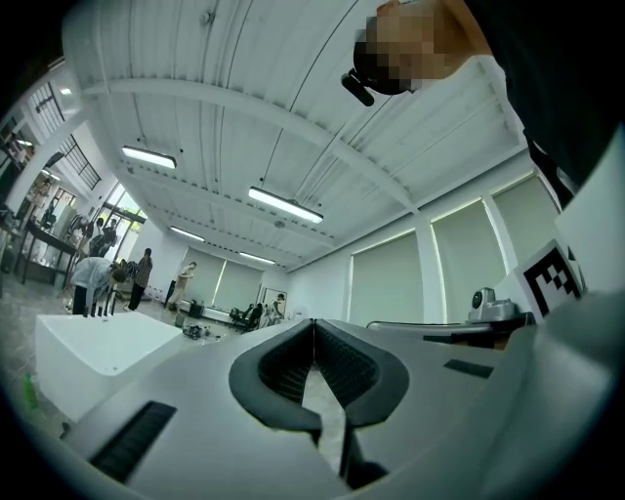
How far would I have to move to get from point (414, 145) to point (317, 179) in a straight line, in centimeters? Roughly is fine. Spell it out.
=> one hundred thirty-one centimetres
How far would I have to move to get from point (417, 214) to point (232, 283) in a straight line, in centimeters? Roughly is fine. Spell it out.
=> five hundred forty centimetres
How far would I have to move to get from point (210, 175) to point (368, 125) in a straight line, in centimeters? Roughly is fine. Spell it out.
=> two hundred forty-six centimetres
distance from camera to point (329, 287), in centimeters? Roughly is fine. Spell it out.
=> three hundred fifty-one centimetres
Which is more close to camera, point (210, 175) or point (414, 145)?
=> point (414, 145)
